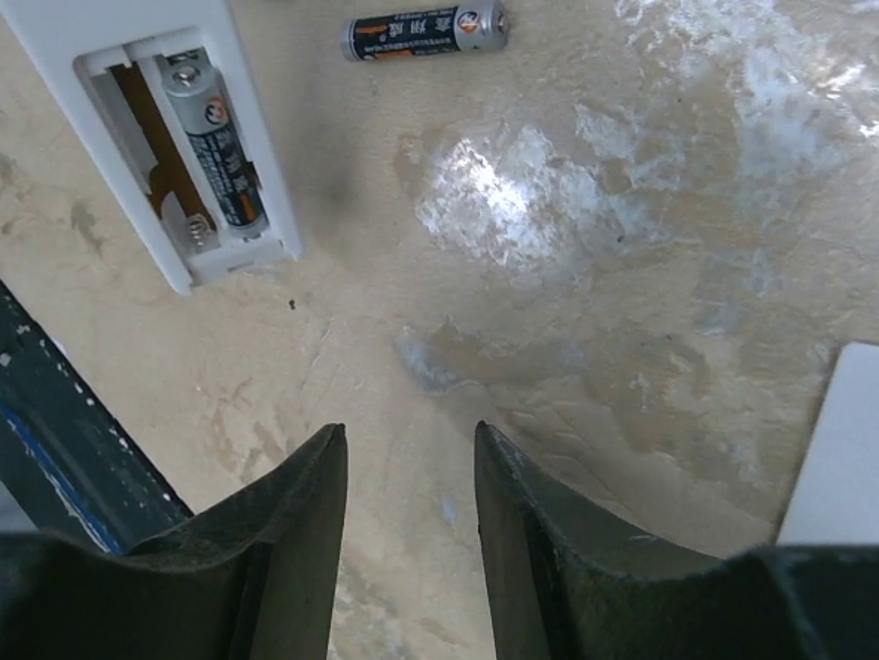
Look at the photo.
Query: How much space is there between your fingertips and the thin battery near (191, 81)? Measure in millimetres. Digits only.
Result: 91
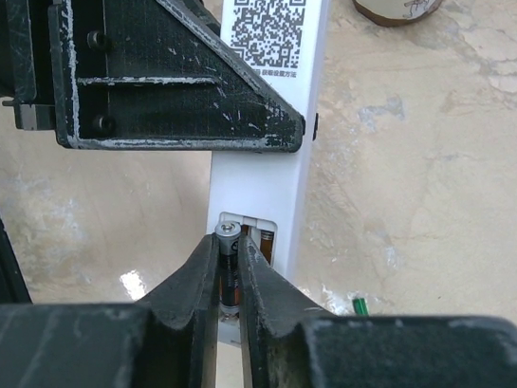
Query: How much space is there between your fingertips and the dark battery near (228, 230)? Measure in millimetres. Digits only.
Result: 13
